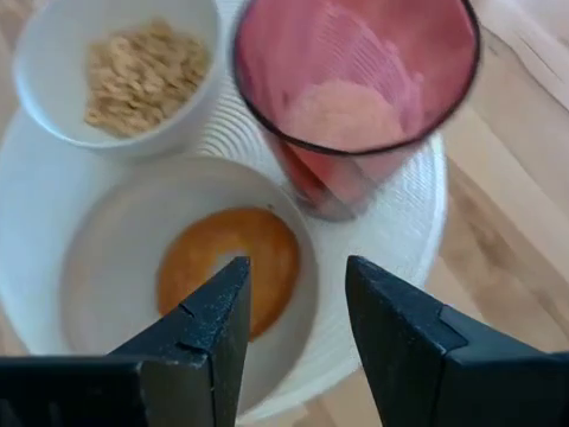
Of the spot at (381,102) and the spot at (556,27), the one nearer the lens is the spot at (381,102).
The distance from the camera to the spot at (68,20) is 27.9 cm.
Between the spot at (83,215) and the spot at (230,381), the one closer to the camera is the spot at (230,381).
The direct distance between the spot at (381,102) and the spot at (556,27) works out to 20.9 cm.
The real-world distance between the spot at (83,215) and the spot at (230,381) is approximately 25.8 cm.
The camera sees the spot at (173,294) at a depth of 26.7 cm.
